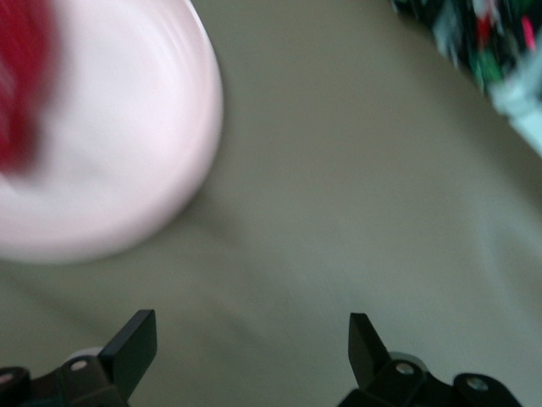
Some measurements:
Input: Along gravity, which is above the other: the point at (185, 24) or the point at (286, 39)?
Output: the point at (185, 24)
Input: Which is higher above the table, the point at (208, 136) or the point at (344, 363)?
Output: the point at (208, 136)
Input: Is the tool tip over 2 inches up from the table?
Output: yes
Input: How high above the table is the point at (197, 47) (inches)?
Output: around 0.9 inches
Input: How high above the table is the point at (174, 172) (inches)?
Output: around 0.6 inches
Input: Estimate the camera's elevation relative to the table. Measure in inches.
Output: around 9.5 inches
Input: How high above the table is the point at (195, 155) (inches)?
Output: around 0.7 inches
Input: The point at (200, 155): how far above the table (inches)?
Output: around 0.8 inches
